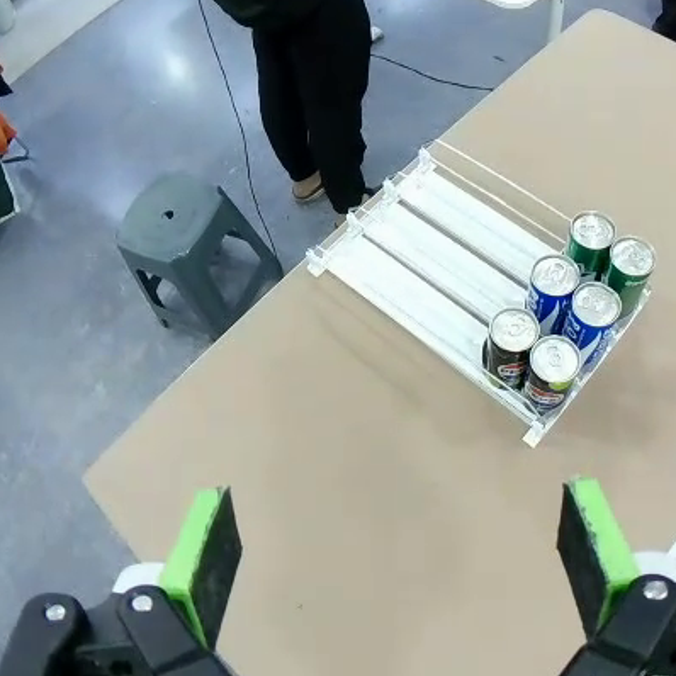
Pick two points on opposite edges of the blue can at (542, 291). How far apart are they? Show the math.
True span: about 4.6 cm
Edge pixels: (528, 286), (569, 301)
Span in the image = sqrt((569 - 528)^2 + (301 - 286)^2) = 44 px
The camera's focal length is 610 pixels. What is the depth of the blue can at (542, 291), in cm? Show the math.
Distance from the camera = focal length * true span / span in the image = 610 * 4.6 / 44 = 63.8 cm
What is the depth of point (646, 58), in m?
0.970
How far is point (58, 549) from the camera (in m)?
1.492
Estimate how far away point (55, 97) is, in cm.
247.8
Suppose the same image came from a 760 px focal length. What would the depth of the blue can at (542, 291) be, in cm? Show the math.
Distance from the camera = focal length * true span / span in the image = 760 * 4.6 / 44 = 79.5 cm
